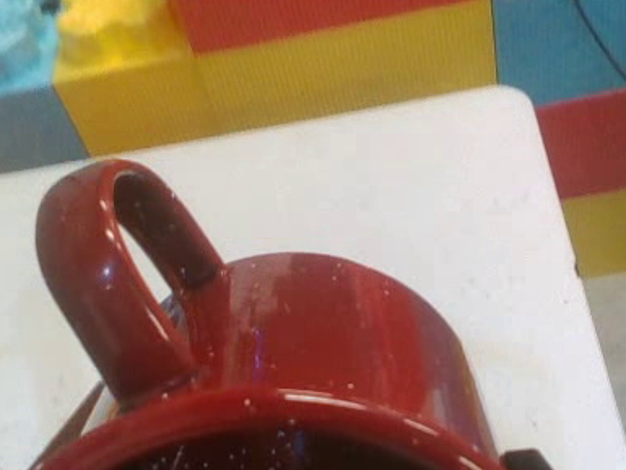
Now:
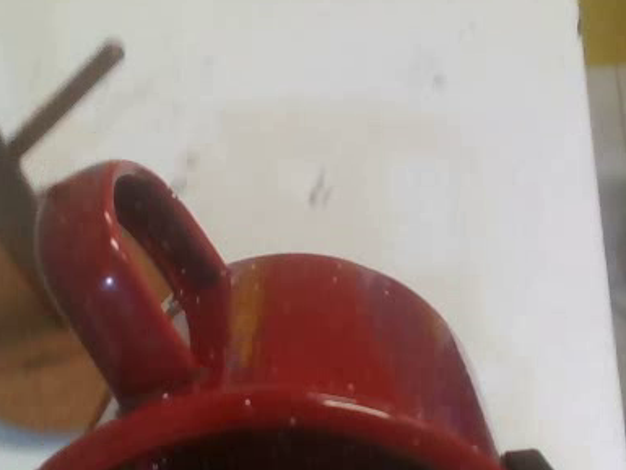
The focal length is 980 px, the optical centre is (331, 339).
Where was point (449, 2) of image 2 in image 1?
[444, 259]
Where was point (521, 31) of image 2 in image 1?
[517, 277]
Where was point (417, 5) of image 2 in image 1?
[413, 267]
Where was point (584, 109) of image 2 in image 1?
[592, 345]
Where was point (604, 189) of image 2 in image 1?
out of view
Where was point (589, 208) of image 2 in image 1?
[614, 447]
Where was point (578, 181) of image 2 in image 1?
[598, 419]
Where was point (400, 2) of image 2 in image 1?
[397, 266]
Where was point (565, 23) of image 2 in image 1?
[559, 264]
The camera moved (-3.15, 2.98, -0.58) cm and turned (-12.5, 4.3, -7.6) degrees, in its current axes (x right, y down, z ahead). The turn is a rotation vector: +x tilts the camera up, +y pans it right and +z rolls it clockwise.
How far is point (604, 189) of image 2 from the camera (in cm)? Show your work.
Match in image 1: out of view, so can't triangulate
Depth ≈ 121.4 cm
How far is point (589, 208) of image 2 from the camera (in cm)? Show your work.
Match in image 1: (614, 447)
Lens distortion: small
Without the rotation = (614, 447) rotated by (12.5, -4.3, 7.6) degrees = (533, 264)
Disparity in x = 533 - 589 = -56 px
Pixels from centre = 533 - 331 = 202 px
Depth = (focal length · move right - pixels from centre · move ahead) / disparity = (980 · (-3.15) - 202 · (-0.58)) / (-56) = (-3087 - (-117.16)) / (-56) = -2969.84 / (-56) = 53.0 cm
